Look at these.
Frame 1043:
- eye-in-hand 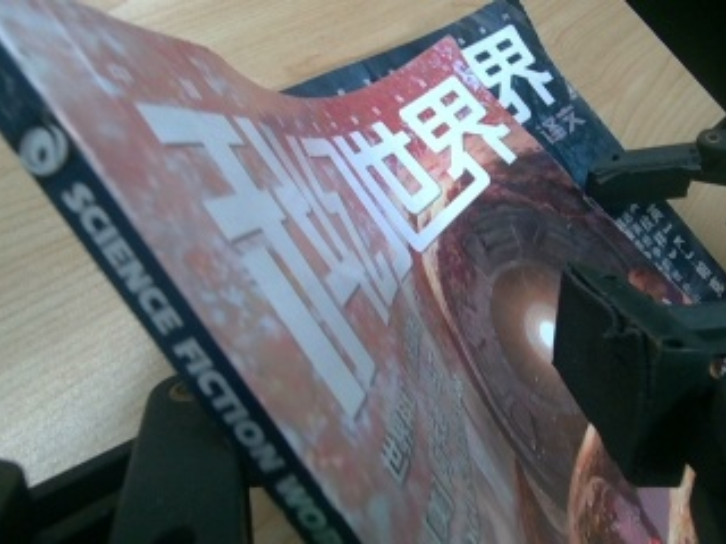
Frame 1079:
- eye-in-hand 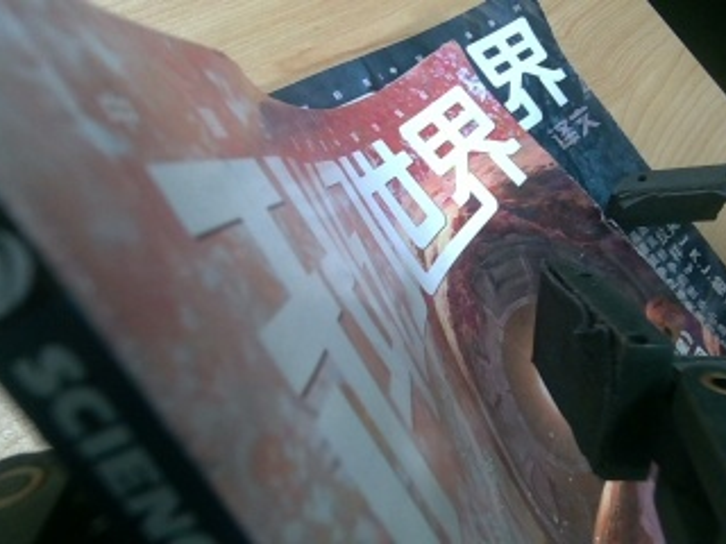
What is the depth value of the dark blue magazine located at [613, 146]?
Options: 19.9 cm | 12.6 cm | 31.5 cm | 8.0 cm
19.9 cm
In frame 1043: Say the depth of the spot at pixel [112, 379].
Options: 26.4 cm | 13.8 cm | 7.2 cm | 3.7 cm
13.8 cm
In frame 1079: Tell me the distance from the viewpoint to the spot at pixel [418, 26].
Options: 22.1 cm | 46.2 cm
22.1 cm
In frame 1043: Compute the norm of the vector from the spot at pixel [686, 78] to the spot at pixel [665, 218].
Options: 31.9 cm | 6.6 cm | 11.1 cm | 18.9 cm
18.9 cm
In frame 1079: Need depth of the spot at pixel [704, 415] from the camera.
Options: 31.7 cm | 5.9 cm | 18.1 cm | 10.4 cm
5.9 cm
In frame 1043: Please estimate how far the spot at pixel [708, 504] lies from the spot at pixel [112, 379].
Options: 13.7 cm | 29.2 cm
13.7 cm
